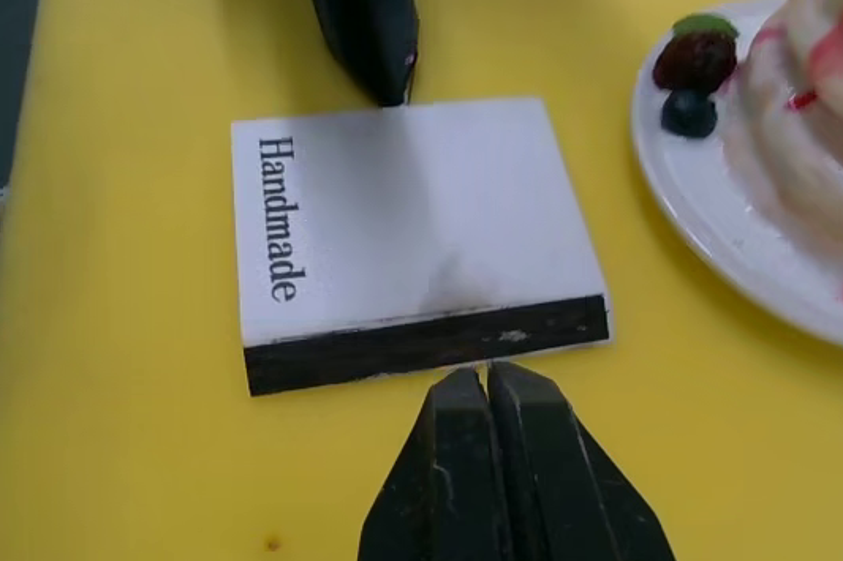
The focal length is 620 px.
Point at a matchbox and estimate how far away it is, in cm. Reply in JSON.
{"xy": [412, 228], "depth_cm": 14.7}
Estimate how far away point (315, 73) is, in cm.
17.2
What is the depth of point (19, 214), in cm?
14.8
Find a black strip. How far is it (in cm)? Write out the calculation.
Location: (424, 345)
Endpoints: (248, 372), (607, 313)
Apparent size = √((607 − 248)² + (372 − 313)²) = 364 px
Real size ≈ 8.1 cm
Distance from the camera = focal length × real size ÷ apparent size = 620 × 8.1 ÷ 364 = 13.8 cm
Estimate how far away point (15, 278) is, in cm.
14.0
